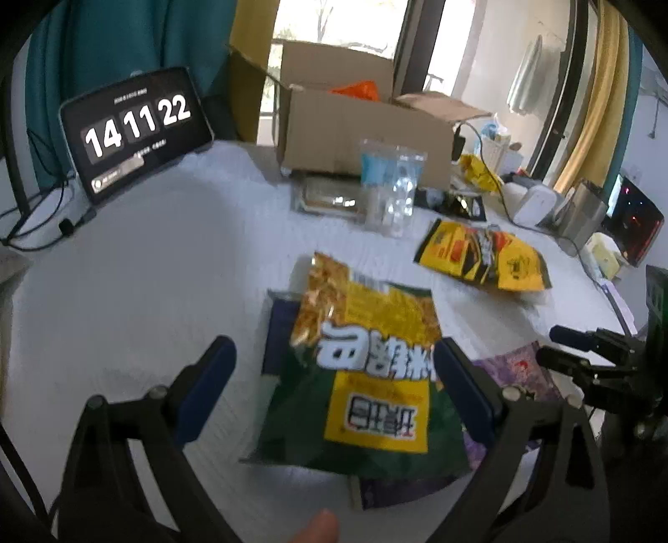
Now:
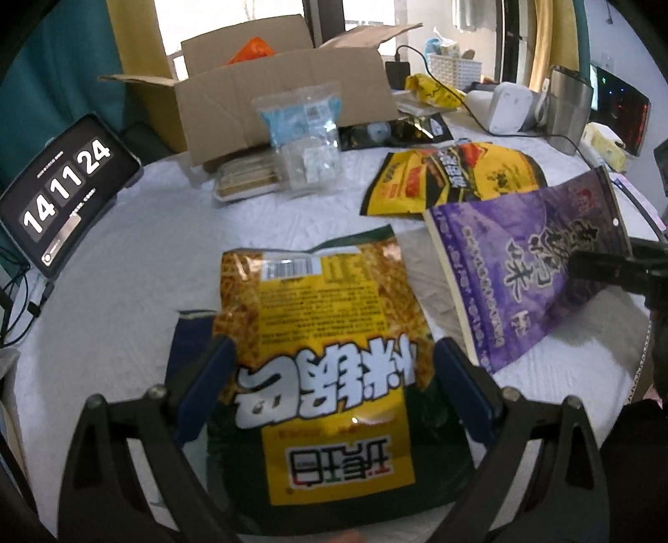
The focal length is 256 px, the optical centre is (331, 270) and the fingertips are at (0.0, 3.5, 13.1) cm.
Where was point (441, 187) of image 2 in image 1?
[475, 261]
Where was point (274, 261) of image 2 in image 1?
[358, 273]
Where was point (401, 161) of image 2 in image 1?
[448, 230]
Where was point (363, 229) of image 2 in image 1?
[415, 275]
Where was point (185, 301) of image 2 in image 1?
[267, 277]
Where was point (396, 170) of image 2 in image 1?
[444, 236]
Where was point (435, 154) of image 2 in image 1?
[476, 234]
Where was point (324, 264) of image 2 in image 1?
[390, 290]
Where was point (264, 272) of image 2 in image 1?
[350, 276]
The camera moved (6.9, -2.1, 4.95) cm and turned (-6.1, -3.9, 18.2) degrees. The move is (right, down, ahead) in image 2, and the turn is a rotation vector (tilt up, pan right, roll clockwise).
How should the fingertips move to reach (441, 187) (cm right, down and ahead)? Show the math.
In image 1: (475, 261)
Lens distortion: too large to triangulate
Depth by eye ≈ 18.0 cm
Right of the camera ≈ 8.5 cm
Down from the camera ≈ -6.5 cm
From the fingertips = (right, down, depth) − fingertips = (8.5, -6.5, 18.0) − (0.0, 3.5, 13.1) = (8.5, -10.0, 4.9) cm
Would the fingertips close on that exact spot? no
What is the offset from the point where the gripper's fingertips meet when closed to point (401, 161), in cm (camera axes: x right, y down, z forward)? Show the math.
In image 1: (448, 230)
Lens distortion: too large to triangulate
Depth by eye ≈ 22.6 cm
Right of the camera ≈ 6.8 cm
Down from the camera ≈ -10.5 cm
From the fingertips = (right, down, depth) − fingertips = (6.8, -10.5, 22.6) − (0.0, 3.5, 13.1) = (6.8, -14.0, 9.5) cm
Would the fingertips close on that exact spot? no
